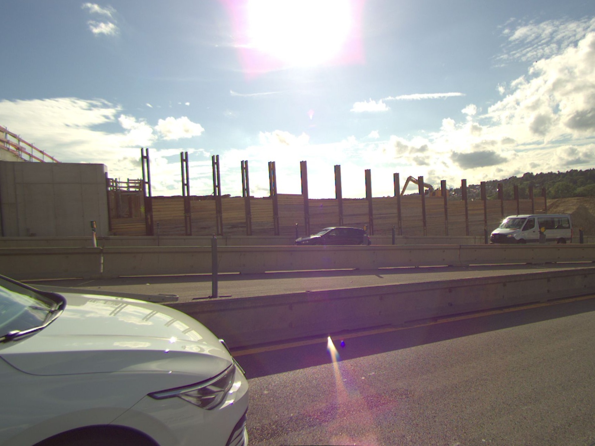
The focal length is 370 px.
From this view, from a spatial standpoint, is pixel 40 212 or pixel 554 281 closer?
pixel 554 281

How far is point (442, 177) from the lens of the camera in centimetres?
3441

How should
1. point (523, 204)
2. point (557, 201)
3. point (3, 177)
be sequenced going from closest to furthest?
1. point (3, 177)
2. point (523, 204)
3. point (557, 201)

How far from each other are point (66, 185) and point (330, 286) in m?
18.6

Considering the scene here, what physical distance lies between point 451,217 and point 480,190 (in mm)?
5587

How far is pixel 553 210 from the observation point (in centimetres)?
4302

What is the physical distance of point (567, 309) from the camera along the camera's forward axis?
21.5ft

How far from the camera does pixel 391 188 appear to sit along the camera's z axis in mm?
31566

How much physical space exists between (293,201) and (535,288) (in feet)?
66.1

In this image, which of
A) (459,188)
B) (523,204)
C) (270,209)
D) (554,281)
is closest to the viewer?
(554,281)

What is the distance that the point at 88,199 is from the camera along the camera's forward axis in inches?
842

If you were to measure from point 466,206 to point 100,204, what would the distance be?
104 ft

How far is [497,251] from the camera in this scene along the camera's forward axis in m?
14.3

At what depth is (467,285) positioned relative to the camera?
637 cm

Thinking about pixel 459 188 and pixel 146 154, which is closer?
pixel 146 154

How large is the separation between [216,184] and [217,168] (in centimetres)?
99

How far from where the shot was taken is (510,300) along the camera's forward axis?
680 cm

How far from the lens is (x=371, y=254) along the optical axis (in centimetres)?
1263

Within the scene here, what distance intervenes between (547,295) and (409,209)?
83.8 ft

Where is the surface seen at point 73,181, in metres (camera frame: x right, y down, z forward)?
(-12.27, -2.19, 21.06)

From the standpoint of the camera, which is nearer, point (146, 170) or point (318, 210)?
point (146, 170)

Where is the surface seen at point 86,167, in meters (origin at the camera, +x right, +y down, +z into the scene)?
(-11.72, -3.00, 21.38)

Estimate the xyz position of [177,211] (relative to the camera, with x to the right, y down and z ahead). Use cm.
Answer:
(-725, -66, 2285)
